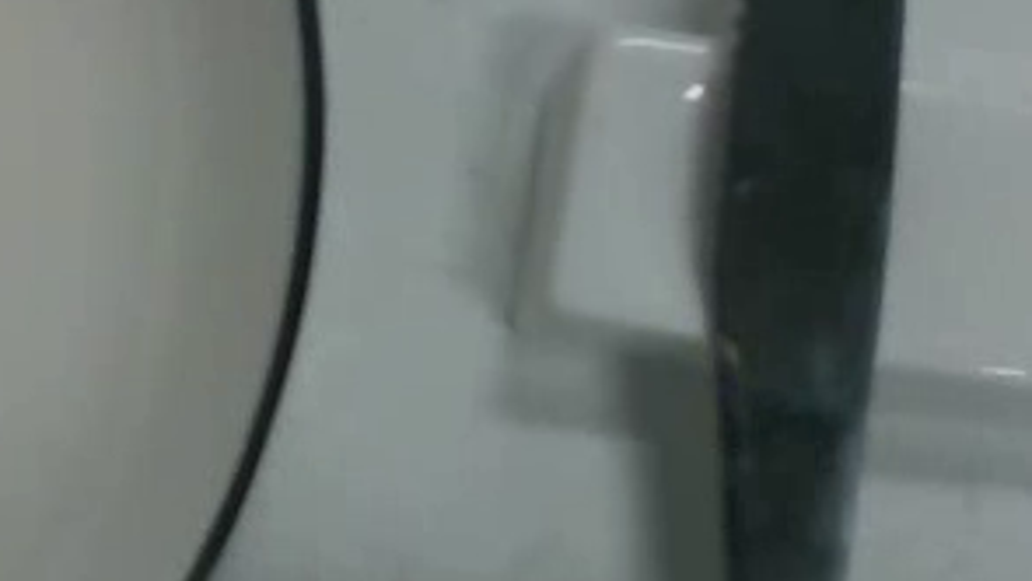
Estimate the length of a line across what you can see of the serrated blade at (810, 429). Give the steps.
Physical size ≈ 1.3 cm
Endpoints: (722, 422), (862, 434)
Apparent size = sqrt((862 - 722)^2 + (434 - 422)^2) = 141 px
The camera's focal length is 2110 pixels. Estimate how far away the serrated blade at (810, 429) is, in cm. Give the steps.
Depth = focal length * physical size / apparent size = 2110 * 1.3 / 141 = 19.5 cm
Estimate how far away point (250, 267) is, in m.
0.198
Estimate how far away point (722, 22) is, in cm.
22.0
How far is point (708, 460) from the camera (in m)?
0.217
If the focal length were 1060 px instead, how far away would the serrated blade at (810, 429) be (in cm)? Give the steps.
Depth = focal length * physical size / apparent size = 1060 * 1.3 / 141 = 9.8 cm
